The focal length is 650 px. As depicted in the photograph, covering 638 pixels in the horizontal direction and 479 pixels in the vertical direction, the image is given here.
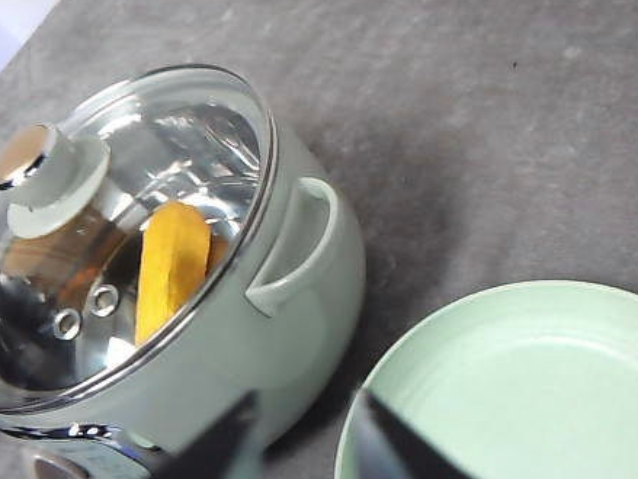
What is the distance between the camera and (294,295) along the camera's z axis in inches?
13.16

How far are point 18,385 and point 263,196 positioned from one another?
0.18m

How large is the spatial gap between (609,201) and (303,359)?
0.668 feet

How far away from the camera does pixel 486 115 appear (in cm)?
48.0

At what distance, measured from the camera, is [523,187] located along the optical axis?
0.43 m

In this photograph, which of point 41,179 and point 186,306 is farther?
point 41,179

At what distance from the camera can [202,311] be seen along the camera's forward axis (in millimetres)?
306

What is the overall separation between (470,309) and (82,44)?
2.483 feet

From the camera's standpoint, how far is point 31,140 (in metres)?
0.35

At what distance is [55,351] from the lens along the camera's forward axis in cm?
42.5

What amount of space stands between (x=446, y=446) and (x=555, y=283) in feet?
0.34

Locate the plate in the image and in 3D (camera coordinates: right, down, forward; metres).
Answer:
(560, 428), at (0.120, 0.095, 0.325)

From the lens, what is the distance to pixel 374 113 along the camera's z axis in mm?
539

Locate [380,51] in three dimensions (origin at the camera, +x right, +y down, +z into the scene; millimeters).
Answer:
(53, -164, 584)

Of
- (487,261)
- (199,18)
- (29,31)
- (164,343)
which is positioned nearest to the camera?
(164,343)

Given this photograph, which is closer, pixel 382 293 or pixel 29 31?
pixel 382 293

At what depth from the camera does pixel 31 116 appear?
861 millimetres

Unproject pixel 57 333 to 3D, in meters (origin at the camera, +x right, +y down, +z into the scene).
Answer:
(-0.176, 0.063, 0.436)
